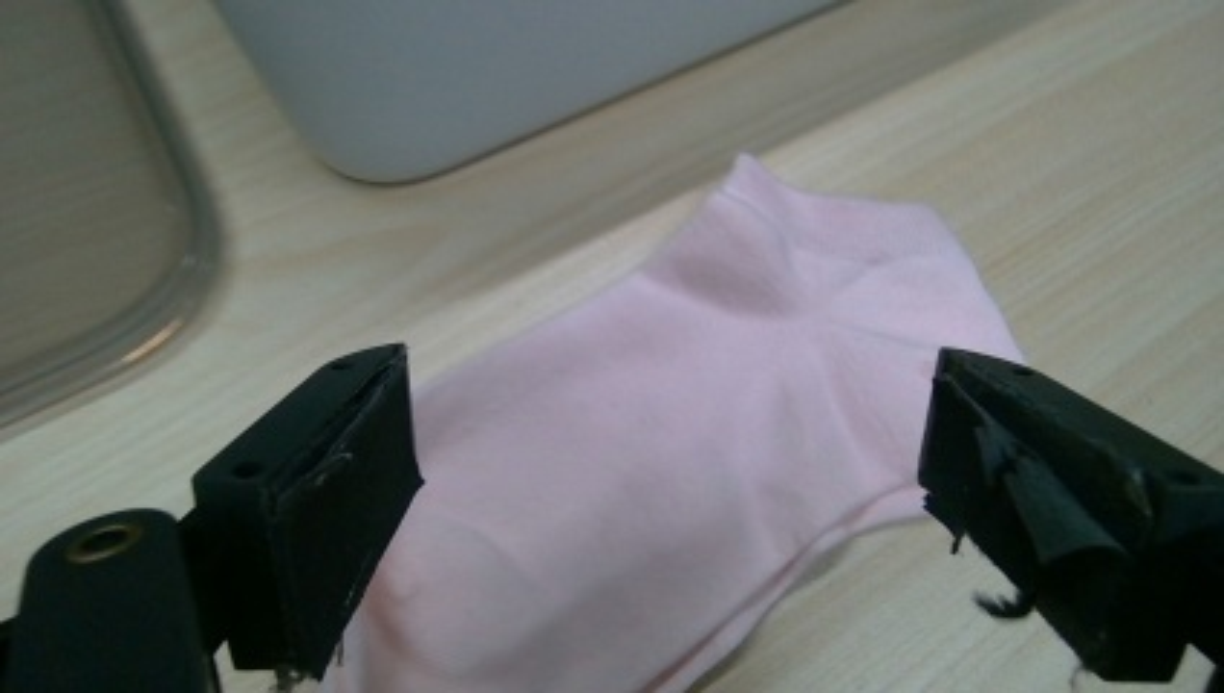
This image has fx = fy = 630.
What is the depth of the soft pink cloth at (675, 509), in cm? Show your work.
True size ≈ 8.8 cm
Endpoints: (541, 326), (757, 622)
Apparent size = √((757 - 541)² + (622 - 326)²) = 366 px
Depth = focal length × true size / apparent size = 630 × 8.8 / 366 = 15.1 cm
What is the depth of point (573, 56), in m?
0.172
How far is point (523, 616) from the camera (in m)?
0.136
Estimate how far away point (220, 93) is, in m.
0.195
